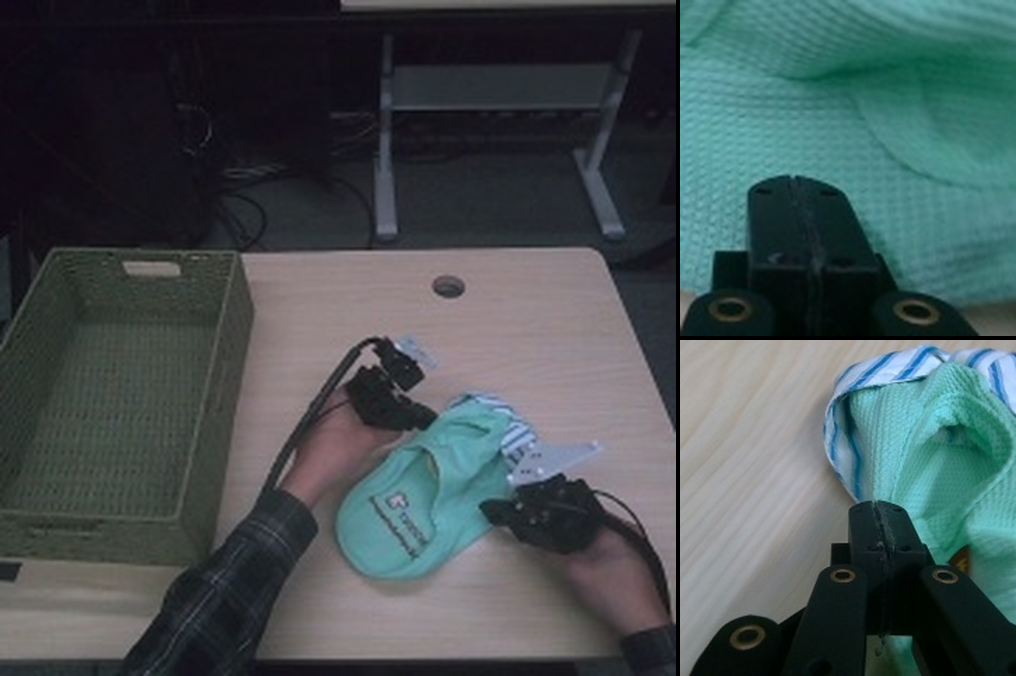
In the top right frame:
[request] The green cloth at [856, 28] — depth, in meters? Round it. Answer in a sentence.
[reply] From the viewpoint of this photo, the green cloth at [856, 28] is 0.10 m away.
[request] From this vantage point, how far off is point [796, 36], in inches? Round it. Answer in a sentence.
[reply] The distance between the lens and point [796, 36] is 4 in.
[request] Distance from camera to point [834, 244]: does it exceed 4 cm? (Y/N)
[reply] Y.
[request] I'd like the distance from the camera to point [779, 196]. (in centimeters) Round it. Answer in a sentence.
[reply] The camera sees point [779, 196] at a depth of 9 cm.
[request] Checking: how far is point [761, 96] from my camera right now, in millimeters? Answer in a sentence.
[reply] Point [761, 96] is at a depth of 104 mm.
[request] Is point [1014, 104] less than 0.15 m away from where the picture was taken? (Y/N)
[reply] Y.
